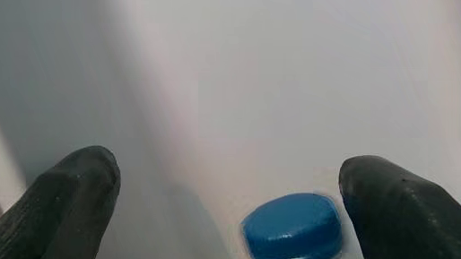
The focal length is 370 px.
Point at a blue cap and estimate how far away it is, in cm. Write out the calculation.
Position in the image: (293, 233)
Edges: (248, 251), (340, 221)
Span in the image = sqrt((340 - 248)**2 + (251 - 221)**2) = 97 px
True span ~ 2.6 cm
Distance from the camera = focal length * true span / span in the image = 370 * 2.6 / 97 = 9.9 cm
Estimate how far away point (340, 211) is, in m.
0.11
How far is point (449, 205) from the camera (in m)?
0.07
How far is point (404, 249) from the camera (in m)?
0.07
